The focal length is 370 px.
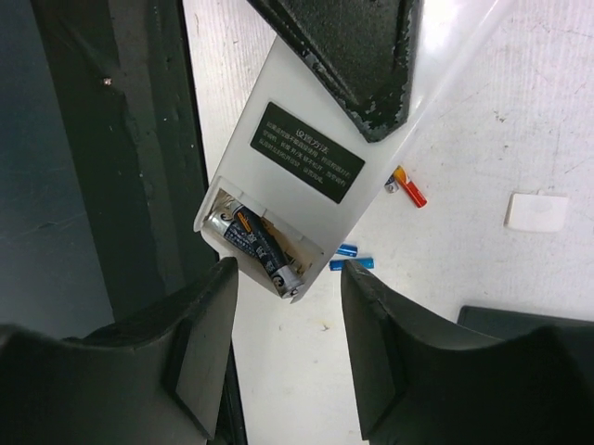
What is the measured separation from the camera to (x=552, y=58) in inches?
11.44

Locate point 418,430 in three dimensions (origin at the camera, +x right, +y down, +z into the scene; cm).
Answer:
(2.3, 3.9, 6.7)

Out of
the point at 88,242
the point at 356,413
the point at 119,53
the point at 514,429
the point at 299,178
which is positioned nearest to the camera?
the point at 514,429

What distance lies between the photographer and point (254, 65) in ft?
1.044

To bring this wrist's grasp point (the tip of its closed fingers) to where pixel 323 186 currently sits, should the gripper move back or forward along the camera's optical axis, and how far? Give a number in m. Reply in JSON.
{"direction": "back", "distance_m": 0.031}

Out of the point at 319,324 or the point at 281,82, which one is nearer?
the point at 281,82

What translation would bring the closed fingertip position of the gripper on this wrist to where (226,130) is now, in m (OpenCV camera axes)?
(-0.060, -0.103, 0.190)

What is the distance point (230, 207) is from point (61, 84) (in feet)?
1.005

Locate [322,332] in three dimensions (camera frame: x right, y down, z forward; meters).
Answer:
(0.030, 0.121, 0.396)

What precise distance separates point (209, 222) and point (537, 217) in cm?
31.3

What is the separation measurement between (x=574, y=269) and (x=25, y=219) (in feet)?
1.846

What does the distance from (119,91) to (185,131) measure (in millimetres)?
71

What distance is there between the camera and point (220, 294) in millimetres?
114

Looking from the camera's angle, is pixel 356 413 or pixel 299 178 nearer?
pixel 299 178

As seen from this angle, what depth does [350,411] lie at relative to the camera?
426 mm

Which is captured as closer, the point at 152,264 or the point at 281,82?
the point at 281,82

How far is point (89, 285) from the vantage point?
1.347 feet

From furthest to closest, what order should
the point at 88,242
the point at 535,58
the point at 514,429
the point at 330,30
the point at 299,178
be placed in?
the point at 88,242, the point at 535,58, the point at 299,178, the point at 330,30, the point at 514,429

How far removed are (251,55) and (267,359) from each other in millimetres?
318

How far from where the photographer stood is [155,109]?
340 millimetres

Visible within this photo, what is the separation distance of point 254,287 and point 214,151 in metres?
0.147

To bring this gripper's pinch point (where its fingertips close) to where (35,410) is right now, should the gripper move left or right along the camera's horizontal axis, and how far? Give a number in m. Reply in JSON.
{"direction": "left", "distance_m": 0.025}

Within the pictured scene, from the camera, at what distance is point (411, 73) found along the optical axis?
0.094 meters

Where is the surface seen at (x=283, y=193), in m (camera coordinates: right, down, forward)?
(-0.004, -0.010, 0.125)

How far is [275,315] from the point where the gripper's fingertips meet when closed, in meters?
0.262

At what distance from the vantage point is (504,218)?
335 millimetres

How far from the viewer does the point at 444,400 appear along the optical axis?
0.184 ft
